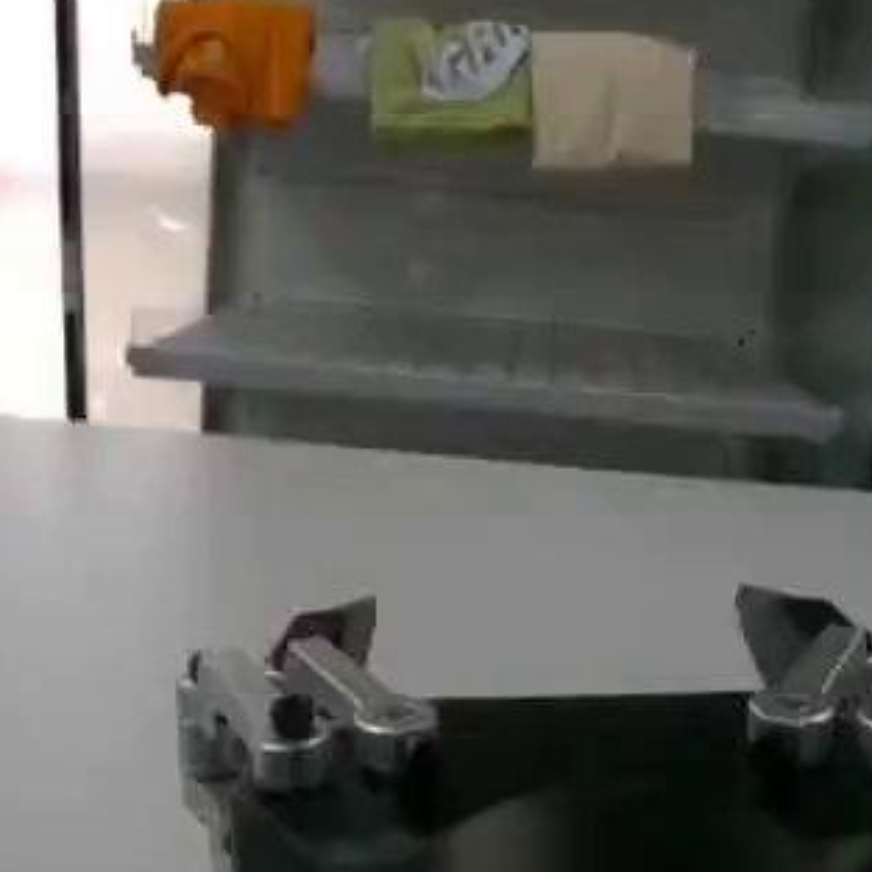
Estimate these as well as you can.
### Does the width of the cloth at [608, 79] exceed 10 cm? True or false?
true

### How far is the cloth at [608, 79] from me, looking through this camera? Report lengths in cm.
Estimated at 107.6 cm.

